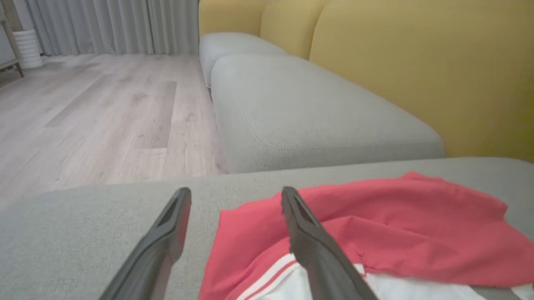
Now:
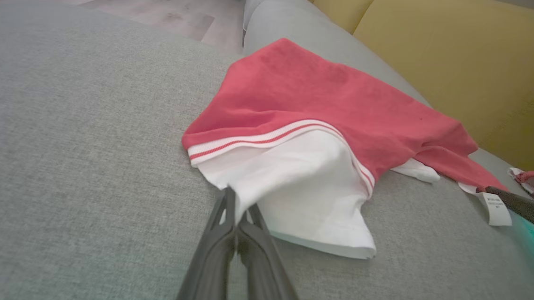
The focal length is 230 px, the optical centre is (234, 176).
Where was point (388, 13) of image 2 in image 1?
[336, 32]
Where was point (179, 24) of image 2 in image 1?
[147, 103]
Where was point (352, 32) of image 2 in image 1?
[308, 57]
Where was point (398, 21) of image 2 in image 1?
[349, 38]
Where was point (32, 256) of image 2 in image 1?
out of view
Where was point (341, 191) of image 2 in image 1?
out of view
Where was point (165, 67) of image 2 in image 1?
[173, 297]
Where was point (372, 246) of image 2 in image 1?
out of view
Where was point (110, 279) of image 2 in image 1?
out of view
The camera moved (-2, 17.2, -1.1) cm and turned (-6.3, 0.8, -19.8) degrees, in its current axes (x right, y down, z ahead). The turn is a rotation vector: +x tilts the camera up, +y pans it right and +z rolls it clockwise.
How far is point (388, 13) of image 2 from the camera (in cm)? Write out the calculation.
In image 1: (336, 32)
Lens distortion: too large to triangulate
Depth ≈ 109.2 cm
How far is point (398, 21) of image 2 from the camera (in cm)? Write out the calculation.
In image 1: (349, 38)
Lens distortion: too large to triangulate
Depth ≈ 100.7 cm
